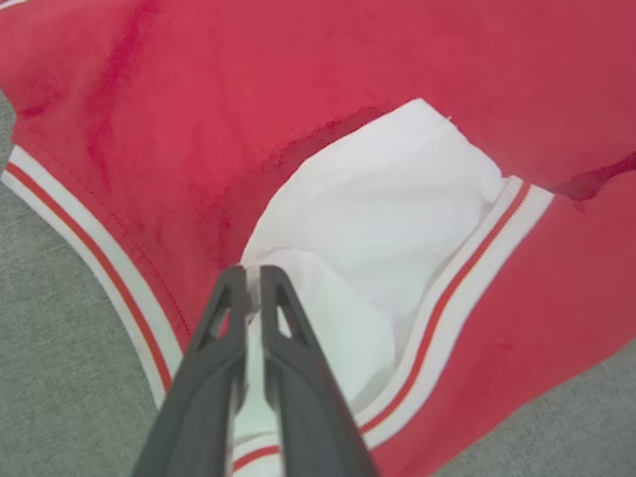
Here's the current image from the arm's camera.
Looking at this photo, what's the depth of the surface at (x=559, y=26)? In m, please. Use a full sentence. The surface at (x=559, y=26) sits 0.220 m from the camera.
i need the depth for the surface at (x=47, y=175)
In m, please. Use a full sentence. The range from the camera to the surface at (x=47, y=175) is 0.162 m.
Estimate the distance from the camera to the surface at (x=90, y=74). In m, please. Use a full sentence. From where the picture was taken, the surface at (x=90, y=74) is about 0.164 m away.
Measure how far the surface at (x=90, y=74) and the surface at (x=373, y=423) are from each other. In m, please. Use a full sentence. The vector from the surface at (x=90, y=74) to the surface at (x=373, y=423) has a length of 0.170 m.
Is the surface at (x=373, y=423) less than 0.07 m from the camera? True or false? false
What depth would a depth sensor at the camera report for the surface at (x=159, y=174)? In m, please. Use a full sentence. From the viewpoint of this photo, the surface at (x=159, y=174) is 0.172 m away.
Find the depth of the surface at (x=454, y=475). In m, please. Use a full sentence. The estimated depth of the surface at (x=454, y=475) from the camera is 0.189 m.
need distance the surface at (x=159, y=174) to the surface at (x=559, y=26)
In m, please. Use a full sentence. Between the surface at (x=159, y=174) and the surface at (x=559, y=26), the distance is 0.201 m.
